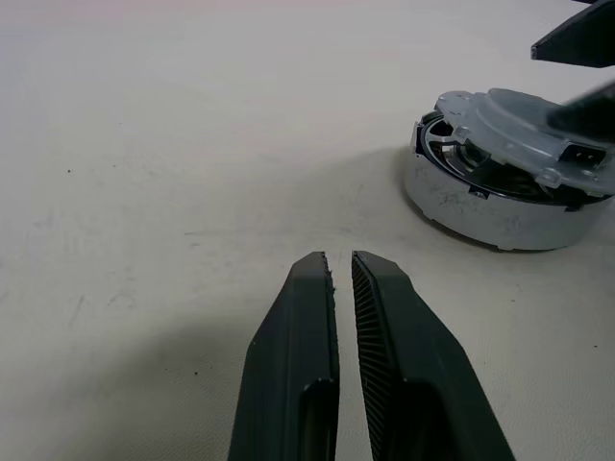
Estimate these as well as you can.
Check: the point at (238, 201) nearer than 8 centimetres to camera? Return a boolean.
False
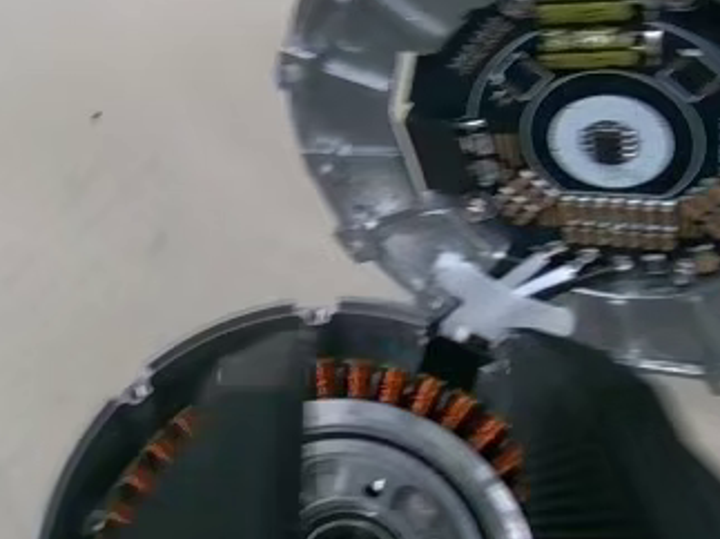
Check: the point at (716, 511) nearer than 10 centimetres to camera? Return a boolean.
True
